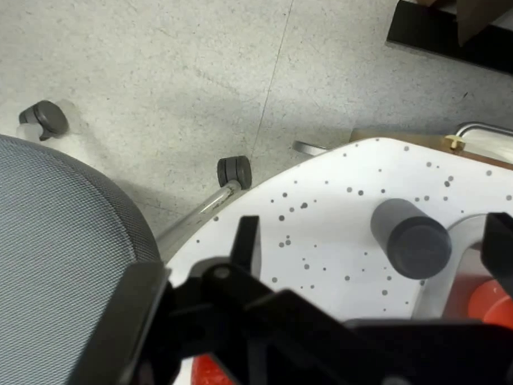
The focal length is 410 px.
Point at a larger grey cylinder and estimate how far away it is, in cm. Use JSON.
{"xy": [412, 237], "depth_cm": 17.0}
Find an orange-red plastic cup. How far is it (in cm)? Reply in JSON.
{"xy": [495, 309], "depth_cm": 26.0}
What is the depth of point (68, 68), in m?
0.796
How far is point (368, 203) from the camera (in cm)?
23.0
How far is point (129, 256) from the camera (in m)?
0.350
